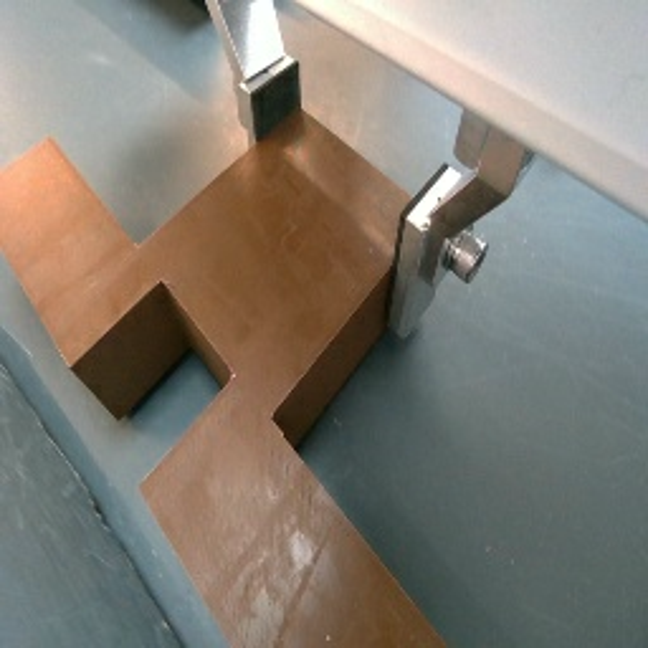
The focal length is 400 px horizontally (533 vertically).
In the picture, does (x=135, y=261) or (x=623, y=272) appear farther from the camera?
(x=623, y=272)

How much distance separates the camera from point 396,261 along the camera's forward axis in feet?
0.417

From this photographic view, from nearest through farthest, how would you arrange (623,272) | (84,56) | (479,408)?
(479,408) → (623,272) → (84,56)

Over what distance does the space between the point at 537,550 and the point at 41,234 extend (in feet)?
0.592

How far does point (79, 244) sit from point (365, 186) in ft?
0.330

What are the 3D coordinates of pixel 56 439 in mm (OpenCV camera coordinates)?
(-89, 30, 134)

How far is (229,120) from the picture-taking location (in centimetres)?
19.4

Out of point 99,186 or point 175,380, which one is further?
point 99,186

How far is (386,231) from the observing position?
132 millimetres

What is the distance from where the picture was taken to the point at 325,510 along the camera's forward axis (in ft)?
0.318

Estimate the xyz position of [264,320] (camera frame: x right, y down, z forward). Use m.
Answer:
(-0.016, -0.001, 0.120)

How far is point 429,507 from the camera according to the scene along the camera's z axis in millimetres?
122

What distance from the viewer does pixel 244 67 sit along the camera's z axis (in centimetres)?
14.1

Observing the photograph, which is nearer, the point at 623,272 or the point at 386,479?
the point at 386,479

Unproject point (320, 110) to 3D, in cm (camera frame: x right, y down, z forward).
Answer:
(0.2, -7.6, 18.7)

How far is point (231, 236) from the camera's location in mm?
132

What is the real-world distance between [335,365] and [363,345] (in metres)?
0.015

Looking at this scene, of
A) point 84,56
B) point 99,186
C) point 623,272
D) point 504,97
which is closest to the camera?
point 504,97

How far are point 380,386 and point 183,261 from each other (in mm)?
74

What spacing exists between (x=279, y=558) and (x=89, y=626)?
0.049 meters

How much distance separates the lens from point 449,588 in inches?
4.47

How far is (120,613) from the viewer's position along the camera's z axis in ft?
0.333
